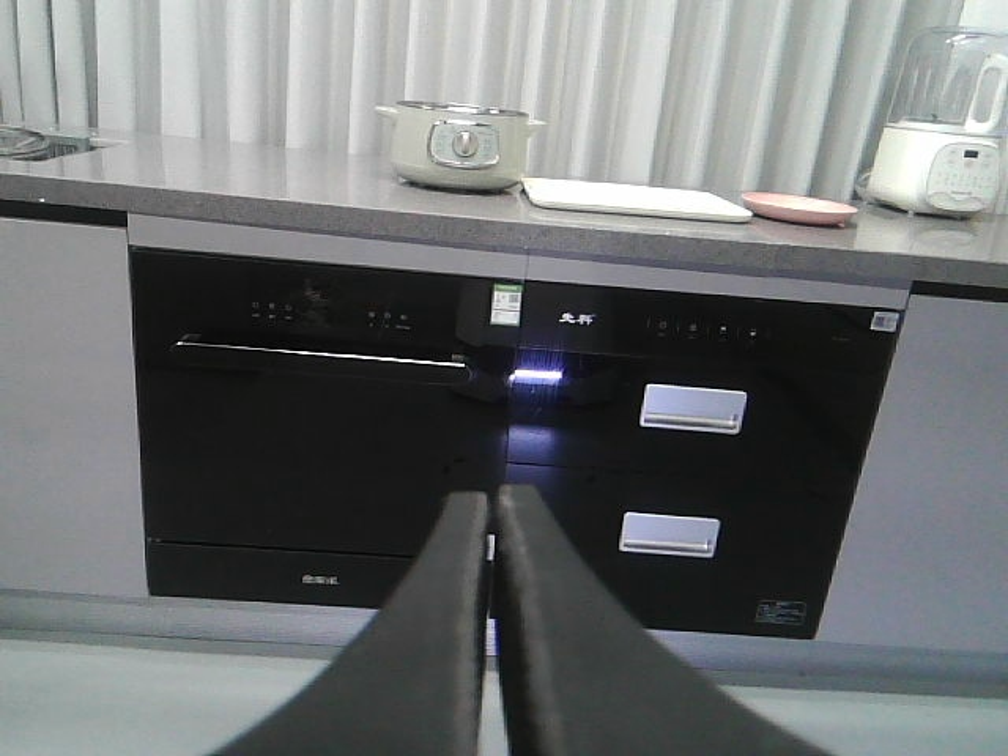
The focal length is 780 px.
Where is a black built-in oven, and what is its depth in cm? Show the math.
Location: (687, 429)
Endpoints: (141, 421), (855, 478)
Size in pixels = sqrt((855 - 141)^2 + (478 - 421)^2) = 716 px
True size ≈ 114.3 cm
Depth = focal length * true size / size in pixels = 780 * 114.3 / 716 = 124.5 cm
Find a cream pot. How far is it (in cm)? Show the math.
Location: (449, 145)
Endpoints: (393, 140), (526, 152)
Size in pixels = sqrt((526 - 393)^2 + (152 - 140)^2) = 134 px
True size ≈ 22.8 cm
Depth = focal length * true size / size in pixels = 780 * 22.8 / 134 = 132.7 cm
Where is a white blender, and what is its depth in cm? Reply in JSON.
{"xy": [936, 166], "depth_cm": 146.6}
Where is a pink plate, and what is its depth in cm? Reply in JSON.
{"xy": [793, 208], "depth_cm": 130.2}
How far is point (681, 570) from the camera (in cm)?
135.3
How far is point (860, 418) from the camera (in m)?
1.253
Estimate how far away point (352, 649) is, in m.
0.074
